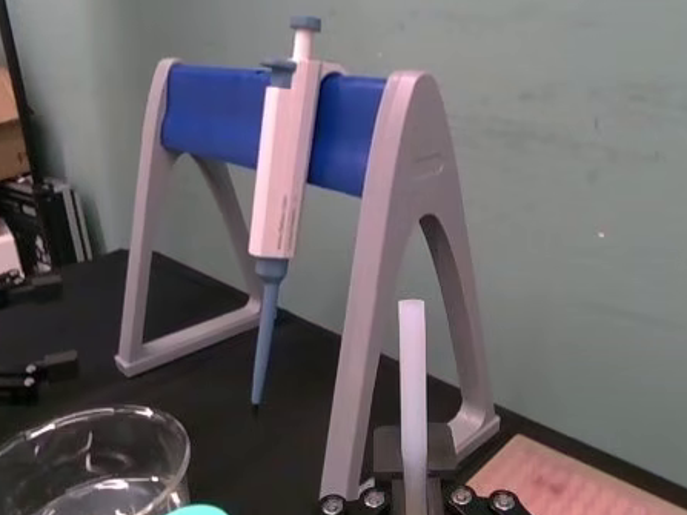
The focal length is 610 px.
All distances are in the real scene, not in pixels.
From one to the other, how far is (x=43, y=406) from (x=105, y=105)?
1073 millimetres

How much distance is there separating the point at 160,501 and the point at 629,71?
579mm

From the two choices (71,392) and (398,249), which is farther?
(71,392)

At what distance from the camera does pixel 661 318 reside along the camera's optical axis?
0.651m

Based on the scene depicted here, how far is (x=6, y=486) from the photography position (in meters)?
0.288

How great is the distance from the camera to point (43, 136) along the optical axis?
5.753ft

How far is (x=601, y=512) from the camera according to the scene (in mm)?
320

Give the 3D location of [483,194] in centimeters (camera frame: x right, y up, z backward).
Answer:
(18.0, 8.1, -76.6)

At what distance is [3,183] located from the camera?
1.726 m

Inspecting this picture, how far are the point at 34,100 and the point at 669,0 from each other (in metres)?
1.692

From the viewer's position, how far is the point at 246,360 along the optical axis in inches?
22.86

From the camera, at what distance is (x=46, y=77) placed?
1631 mm

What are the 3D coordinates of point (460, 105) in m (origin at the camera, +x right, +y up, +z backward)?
(0.148, 0.193, -0.750)

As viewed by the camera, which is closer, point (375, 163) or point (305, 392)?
point (375, 163)

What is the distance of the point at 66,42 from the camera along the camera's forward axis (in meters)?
1.488

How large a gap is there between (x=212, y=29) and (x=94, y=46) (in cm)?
48.0

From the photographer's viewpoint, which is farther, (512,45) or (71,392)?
(512,45)
